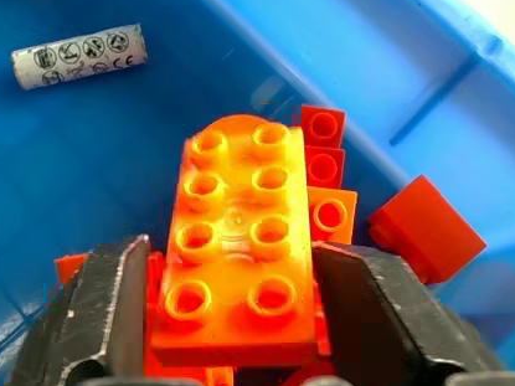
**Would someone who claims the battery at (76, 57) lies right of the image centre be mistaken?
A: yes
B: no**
A

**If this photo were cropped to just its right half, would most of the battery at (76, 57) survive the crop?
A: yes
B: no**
B

